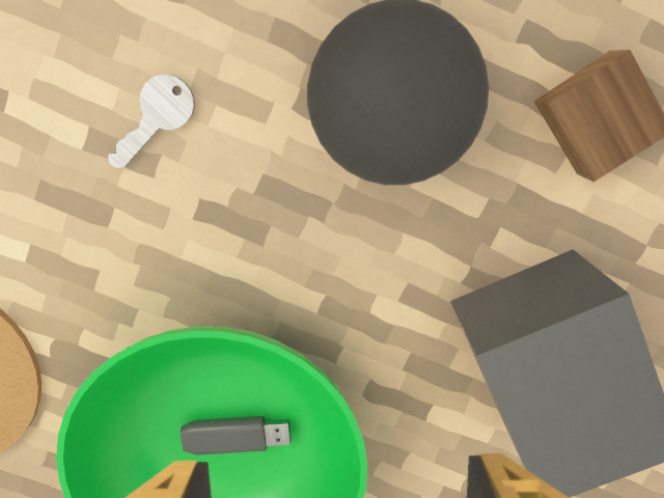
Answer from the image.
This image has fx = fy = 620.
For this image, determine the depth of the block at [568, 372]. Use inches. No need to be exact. 9 inches
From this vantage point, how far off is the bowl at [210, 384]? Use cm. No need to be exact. 30 centimeters
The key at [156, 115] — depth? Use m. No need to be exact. 0.26 meters
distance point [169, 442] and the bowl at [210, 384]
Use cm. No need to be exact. 4 centimeters
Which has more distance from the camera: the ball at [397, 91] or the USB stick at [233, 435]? the USB stick
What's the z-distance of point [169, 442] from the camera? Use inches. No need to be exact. 12 inches
